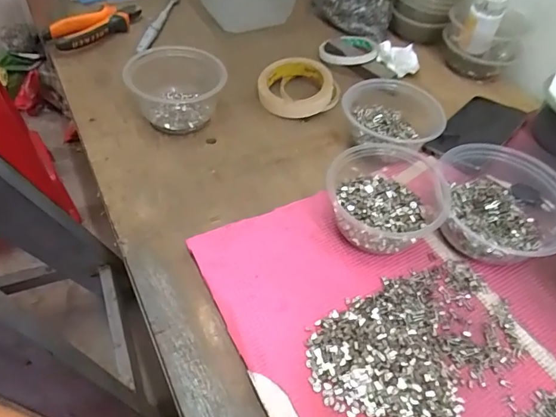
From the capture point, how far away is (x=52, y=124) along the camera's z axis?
4.988 feet

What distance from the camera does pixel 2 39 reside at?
4.608ft

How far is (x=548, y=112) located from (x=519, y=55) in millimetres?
134

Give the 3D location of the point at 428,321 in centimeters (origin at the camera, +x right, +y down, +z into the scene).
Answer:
(13.3, 10.1, 38.3)

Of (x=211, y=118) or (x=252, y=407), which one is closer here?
(x=252, y=407)

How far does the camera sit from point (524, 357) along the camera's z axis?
14.73 inches

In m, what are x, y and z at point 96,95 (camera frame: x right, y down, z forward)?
(-0.238, -0.149, 0.568)

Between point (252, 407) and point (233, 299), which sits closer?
point (252, 407)

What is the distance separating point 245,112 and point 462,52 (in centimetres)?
33.6

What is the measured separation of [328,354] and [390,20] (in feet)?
1.863

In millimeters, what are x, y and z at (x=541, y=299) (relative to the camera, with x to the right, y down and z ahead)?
(253, 88, 415)

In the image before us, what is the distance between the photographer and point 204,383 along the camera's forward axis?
0.352 metres

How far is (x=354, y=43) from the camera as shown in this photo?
68.2cm

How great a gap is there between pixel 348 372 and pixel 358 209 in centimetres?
15.7

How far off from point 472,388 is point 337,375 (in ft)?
0.370

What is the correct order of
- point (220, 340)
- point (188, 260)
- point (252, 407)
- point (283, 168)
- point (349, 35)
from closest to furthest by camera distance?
point (252, 407) → point (220, 340) → point (188, 260) → point (283, 168) → point (349, 35)

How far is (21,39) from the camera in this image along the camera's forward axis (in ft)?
4.689

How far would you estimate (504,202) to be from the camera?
47.1cm

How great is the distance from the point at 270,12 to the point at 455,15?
0.936ft

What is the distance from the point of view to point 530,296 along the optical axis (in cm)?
41.5

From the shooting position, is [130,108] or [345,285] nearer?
[345,285]

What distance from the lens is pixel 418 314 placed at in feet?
1.263

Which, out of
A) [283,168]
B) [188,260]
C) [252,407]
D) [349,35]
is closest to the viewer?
[252,407]
